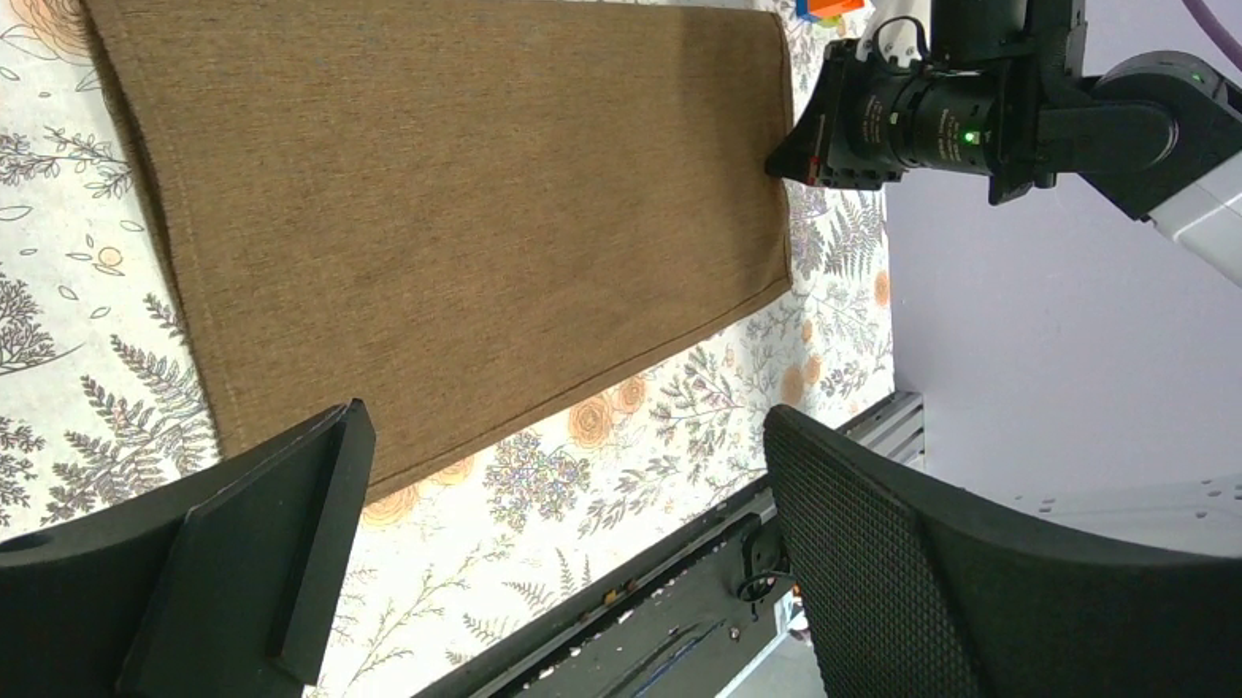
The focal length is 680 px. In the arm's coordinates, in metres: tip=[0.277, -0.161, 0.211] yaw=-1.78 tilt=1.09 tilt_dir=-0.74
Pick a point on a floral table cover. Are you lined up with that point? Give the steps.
Floral table cover: at (53, 421)
Going straight down, the gripper lands at: (245, 366)
Offset right in the image ≈ -0.067 m
Offset up in the image ≈ -0.017 m
Image right, in the arm's axes = (cos(yaw), sin(yaw)) = (cos(-1.78), sin(-1.78)) = (-0.208, -0.978)
Image up, in the arm's axes = (-sin(yaw), cos(yaw)) = (0.978, -0.208)
Move = offset right * image right + offset up * image up = -0.067 * (-0.208, -0.978) + (-0.017) * (0.978, -0.208) = (-0.003, 0.069) m
New position = tip + move = (0.277, -0.161) + (-0.003, 0.069) = (0.274, -0.092) m
Distance to move = sqrt((-0.003)^2 + 0.069^2) = 0.069 m
Lined up (within 0.02 m)? 0.069 >= 0.02, so no
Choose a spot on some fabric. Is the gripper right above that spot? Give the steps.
Fabric: at (516, 213)
Going straight down, the gripper lands at: (245, 366)
Offset right in the image ≈ 0.146 m
Offset up in the image ≈ 0.082 m
Image right, in the arm's axes = (cos(yaw), sin(yaw)) = (cos(-1.78), sin(-1.78)) = (-0.208, -0.978)
Image up, in the arm's axes = (-sin(yaw), cos(yaw)) = (0.978, -0.208)
Move = offset right * image right + offset up * image up = 0.146 * (-0.208, -0.978) + 0.082 * (0.978, -0.208) = (0.050, -0.160) m
New position = tip + move = (0.277, -0.161) + (0.050, -0.160) = (0.327, -0.321) m
Distance to move = sqrt(0.050^2 + (-0.160)^2) = 0.168 m
Lined up (within 0.02 m)? 0.168 >= 0.02, so no
